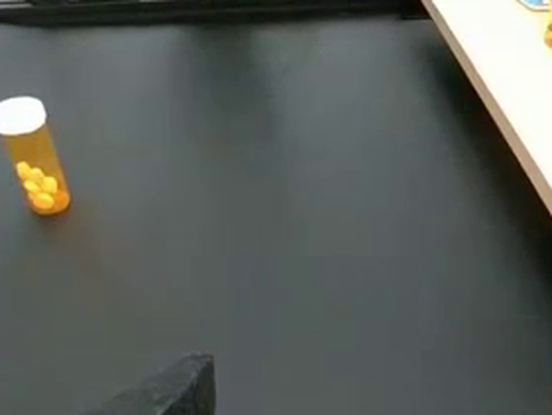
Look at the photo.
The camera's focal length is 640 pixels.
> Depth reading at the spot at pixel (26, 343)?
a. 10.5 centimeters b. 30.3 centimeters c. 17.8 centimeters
b. 30.3 centimeters
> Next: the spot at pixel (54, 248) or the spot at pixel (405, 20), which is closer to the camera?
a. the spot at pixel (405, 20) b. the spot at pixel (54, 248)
b. the spot at pixel (54, 248)
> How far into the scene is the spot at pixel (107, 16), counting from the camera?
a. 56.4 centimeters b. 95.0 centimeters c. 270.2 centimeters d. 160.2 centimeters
a. 56.4 centimeters
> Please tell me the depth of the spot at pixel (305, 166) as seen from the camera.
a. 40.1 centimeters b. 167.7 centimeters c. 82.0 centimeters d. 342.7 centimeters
a. 40.1 centimeters
